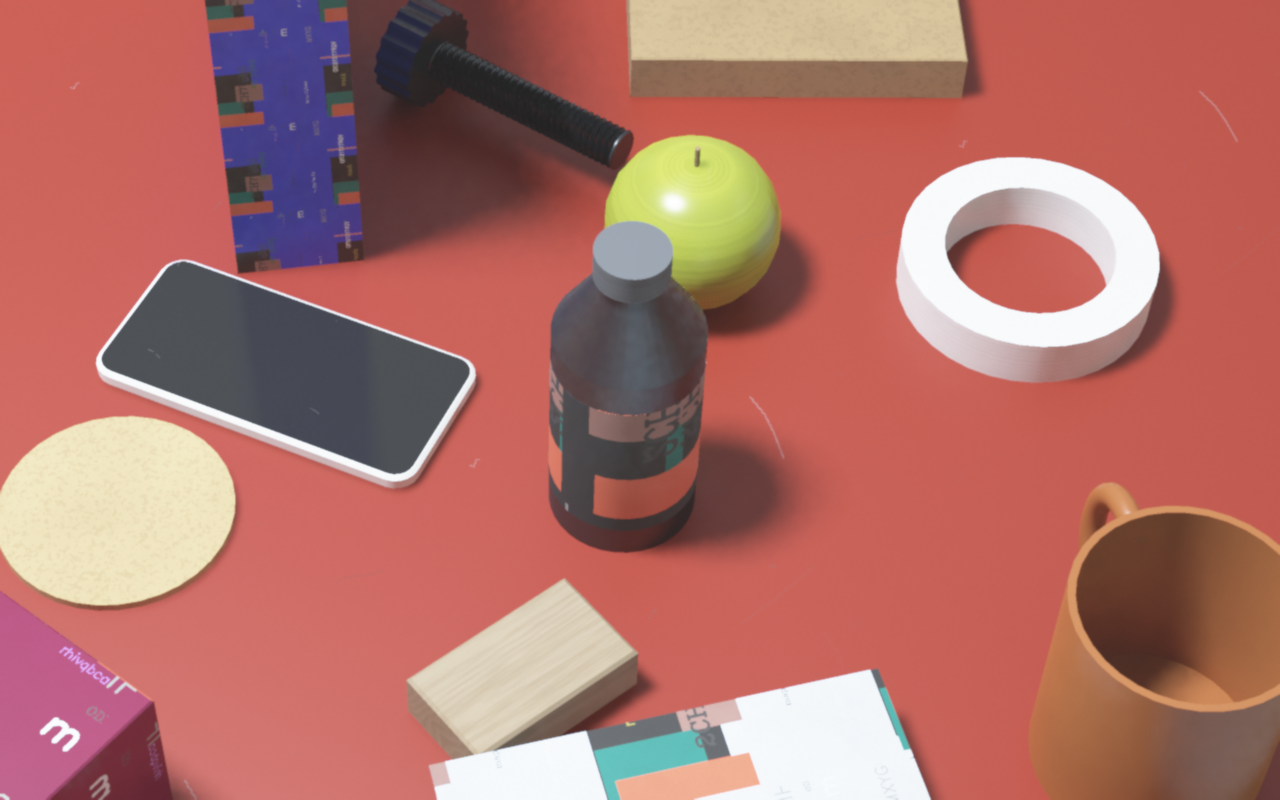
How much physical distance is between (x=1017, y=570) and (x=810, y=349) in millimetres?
142

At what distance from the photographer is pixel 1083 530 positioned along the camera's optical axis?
1053mm

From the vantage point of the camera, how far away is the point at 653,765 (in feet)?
3.272

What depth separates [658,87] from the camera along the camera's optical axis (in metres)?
1.262

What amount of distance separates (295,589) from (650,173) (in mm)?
233

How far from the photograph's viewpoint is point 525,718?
3.331ft

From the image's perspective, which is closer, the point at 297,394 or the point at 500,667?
the point at 500,667

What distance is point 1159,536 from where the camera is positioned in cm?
100.7

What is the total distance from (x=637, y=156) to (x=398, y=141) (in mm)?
140

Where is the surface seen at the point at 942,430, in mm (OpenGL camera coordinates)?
(129, -13, -1144)

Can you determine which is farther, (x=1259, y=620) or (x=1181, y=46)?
(x=1181, y=46)

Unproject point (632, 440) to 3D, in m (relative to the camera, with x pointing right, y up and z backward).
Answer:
(-0.003, -0.016, -1.040)

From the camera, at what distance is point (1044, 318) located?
1154 mm

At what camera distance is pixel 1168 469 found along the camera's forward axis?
3.721ft

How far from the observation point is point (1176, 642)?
1.057 meters

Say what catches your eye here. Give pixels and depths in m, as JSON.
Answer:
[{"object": "phone", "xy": [288, 373], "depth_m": 1.141}, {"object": "coaster", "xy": [116, 513], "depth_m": 1.096}]

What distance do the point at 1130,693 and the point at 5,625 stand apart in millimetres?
405

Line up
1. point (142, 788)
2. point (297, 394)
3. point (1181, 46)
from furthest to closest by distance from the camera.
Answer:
1. point (1181, 46)
2. point (297, 394)
3. point (142, 788)
